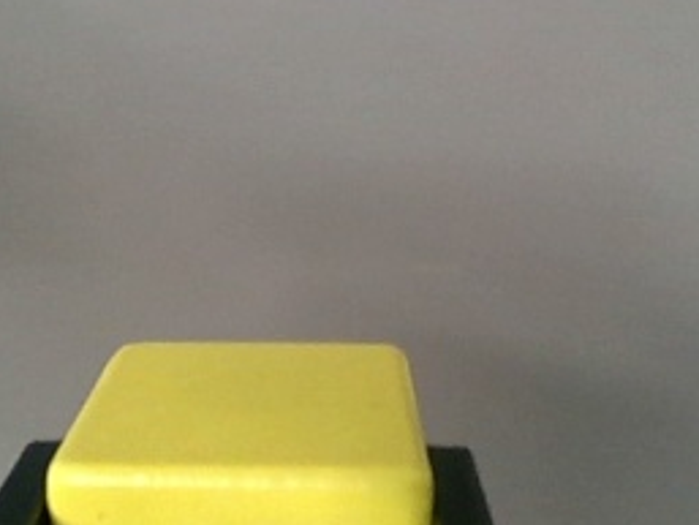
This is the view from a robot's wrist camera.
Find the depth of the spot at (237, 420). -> Maybe 153 millimetres.
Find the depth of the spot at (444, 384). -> Maybe 375 millimetres.
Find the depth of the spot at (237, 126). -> Maybe 354 millimetres.
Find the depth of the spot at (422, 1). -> Maybe 338 millimetres.
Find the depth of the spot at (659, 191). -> Maybe 351 millimetres.
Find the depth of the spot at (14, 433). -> Maybe 392 millimetres.
